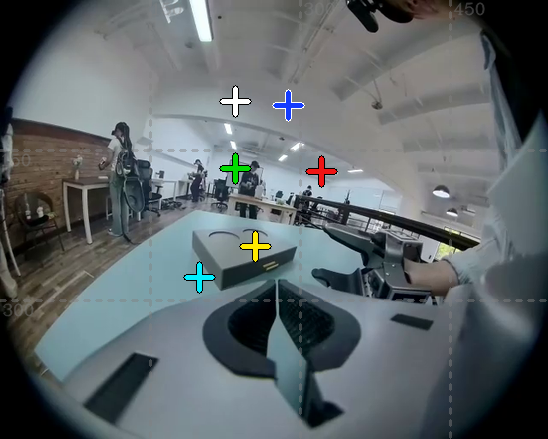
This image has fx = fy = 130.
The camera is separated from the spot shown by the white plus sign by 1.93 meters.
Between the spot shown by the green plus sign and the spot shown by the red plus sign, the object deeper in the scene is the spot shown by the red plus sign.
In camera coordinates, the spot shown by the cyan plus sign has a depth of 0.22 meters.
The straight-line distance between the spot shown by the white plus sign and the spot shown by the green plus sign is 2.09 meters.
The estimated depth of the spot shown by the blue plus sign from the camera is 2.12 meters.
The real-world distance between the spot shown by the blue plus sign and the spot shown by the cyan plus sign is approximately 3.11 meters.
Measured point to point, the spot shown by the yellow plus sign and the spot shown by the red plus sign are 6.08 meters apart.
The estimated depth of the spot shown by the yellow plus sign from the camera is 0.31 meters.
